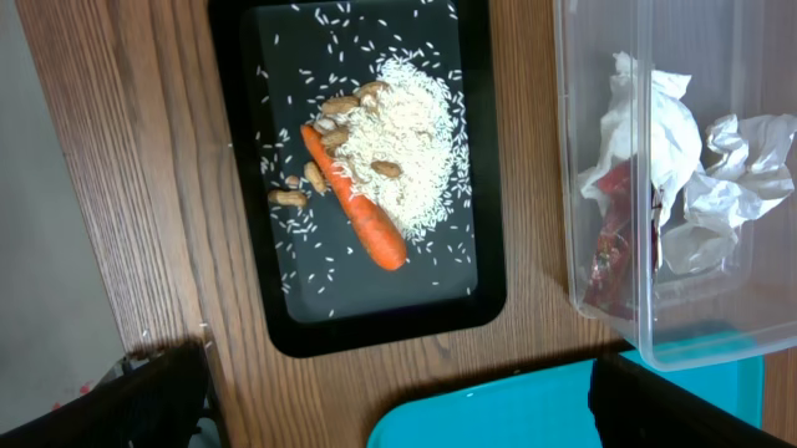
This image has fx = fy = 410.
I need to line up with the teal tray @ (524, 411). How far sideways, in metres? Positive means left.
-0.122
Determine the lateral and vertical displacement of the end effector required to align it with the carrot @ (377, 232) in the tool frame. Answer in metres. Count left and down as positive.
(0.017, 0.069)
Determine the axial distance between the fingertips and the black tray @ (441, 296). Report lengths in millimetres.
221
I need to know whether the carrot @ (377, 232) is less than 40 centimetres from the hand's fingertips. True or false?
true
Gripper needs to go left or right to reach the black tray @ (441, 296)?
right
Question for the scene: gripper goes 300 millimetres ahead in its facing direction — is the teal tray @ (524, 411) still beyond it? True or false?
false
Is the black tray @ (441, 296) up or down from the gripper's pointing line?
down
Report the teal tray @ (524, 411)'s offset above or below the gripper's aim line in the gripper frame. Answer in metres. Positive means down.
0.263
